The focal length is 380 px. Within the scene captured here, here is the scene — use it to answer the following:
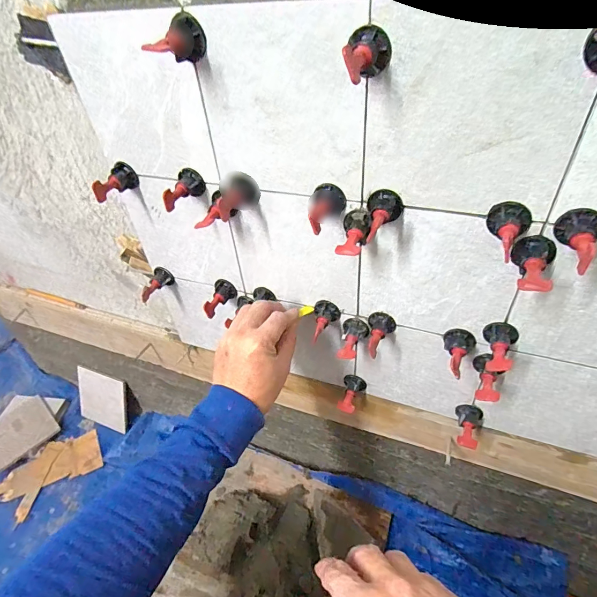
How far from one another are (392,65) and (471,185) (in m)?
0.110

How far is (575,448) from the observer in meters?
0.468

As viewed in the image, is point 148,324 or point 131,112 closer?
point 131,112

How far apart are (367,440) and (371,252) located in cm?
42.8

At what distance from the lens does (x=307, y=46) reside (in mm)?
289

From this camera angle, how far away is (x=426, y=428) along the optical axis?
554mm

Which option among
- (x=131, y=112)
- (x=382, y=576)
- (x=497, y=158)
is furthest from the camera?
(x=131, y=112)

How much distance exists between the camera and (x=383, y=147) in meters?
0.315

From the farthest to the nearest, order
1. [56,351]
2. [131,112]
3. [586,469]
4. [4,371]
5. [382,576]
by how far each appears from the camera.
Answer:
[4,371], [56,351], [586,469], [131,112], [382,576]

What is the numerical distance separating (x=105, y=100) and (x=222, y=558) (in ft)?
2.463

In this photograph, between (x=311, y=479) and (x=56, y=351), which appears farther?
(x=56, y=351)

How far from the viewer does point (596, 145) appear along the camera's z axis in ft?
0.851

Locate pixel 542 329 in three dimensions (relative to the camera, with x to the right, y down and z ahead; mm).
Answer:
(236, 30, 369)

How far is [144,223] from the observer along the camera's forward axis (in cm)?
48.8

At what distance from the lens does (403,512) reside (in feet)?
2.471

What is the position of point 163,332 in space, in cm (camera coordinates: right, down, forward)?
(-24.2, 6.1, 68.4)

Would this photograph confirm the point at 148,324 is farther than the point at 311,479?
No

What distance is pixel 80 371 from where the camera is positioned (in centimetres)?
97.1

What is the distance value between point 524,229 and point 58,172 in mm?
569

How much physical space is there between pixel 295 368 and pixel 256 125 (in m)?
0.355

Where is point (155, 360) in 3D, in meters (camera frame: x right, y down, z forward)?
(-0.270, 0.117, 0.720)

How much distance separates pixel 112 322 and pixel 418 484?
0.650m

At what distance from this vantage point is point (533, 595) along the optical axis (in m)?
0.651
